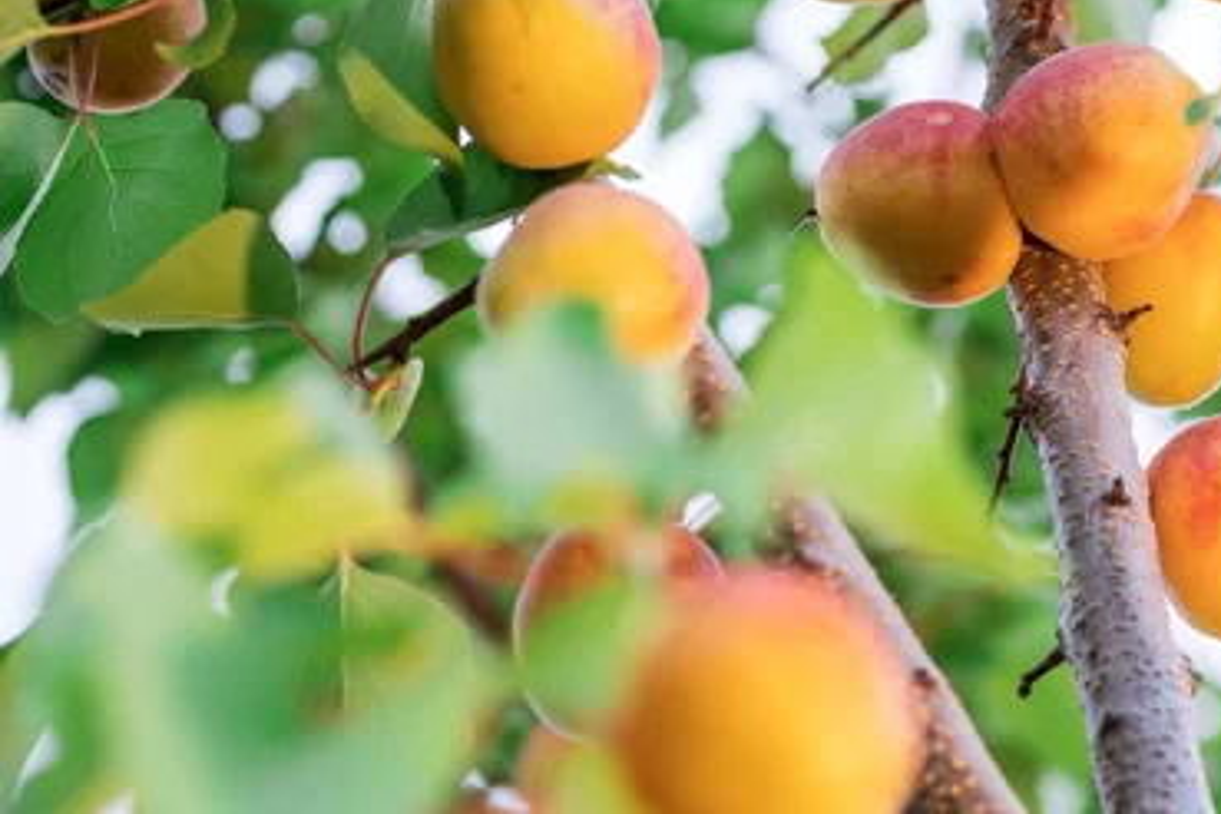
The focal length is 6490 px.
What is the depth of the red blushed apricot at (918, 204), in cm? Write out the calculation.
Edges: (928, 99), (929, 308)
Physical span: about 4.2 cm
Span in pixels = sqrt((929 - 928)^2 + (308 - 99)^2) = 209 px
Distance = focal length * physical span / span in pixels = 6490 * 4.2 / 209 = 130.4 cm
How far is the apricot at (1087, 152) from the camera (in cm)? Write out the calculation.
Edges: (1099, 42), (1099, 263)
Physical span: about 4.4 cm
Span in pixels = 263 - 42 = 221 px
Distance = focal length * physical span / span in pixels = 6490 * 4.4 / 221 = 129.2 cm
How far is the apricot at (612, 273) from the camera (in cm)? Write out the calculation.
Edges: (476, 289), (711, 289)
Physical span: about 4.5 cm
Span in pixels = 711 - 476 = 235 px
Distance = focal length * physical span / span in pixels = 6490 * 4.5 / 235 = 124.3 cm
